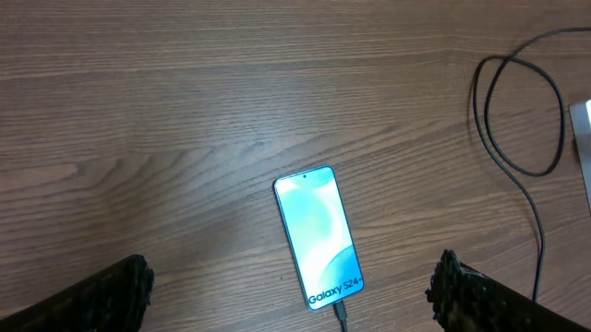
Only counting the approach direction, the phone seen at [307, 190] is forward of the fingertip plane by 9.2 inches.
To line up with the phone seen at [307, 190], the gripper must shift right.
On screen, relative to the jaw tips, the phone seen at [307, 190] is higher.
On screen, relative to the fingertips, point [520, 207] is higher.
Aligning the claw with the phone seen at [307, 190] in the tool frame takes 0.5 inches to the right and 4.2 inches down.
